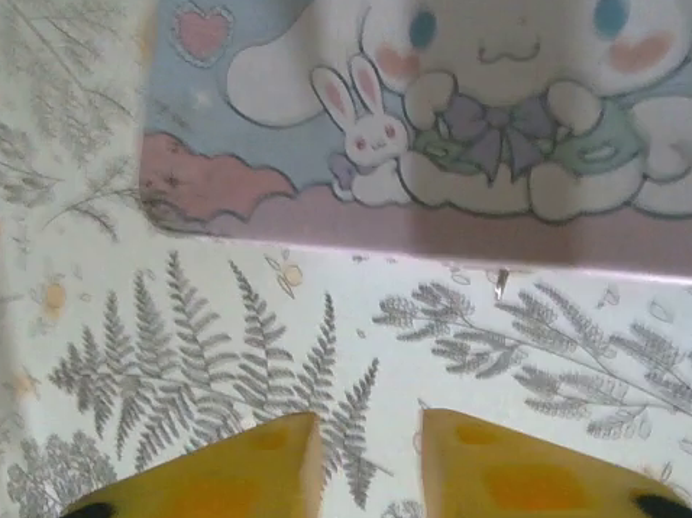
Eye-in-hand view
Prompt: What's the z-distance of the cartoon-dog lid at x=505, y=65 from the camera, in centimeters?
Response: Approximately 10.2 cm

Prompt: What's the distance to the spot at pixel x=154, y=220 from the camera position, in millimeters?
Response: Approximately 138 mm

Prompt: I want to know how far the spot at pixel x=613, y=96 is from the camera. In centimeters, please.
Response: Approximately 9.4 cm

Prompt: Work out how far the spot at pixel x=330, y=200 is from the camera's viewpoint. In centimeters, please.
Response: Approximately 11.8 cm

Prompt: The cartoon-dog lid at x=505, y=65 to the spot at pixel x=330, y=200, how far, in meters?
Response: Approximately 0.043 m

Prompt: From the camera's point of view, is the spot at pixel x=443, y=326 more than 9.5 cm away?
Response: Yes

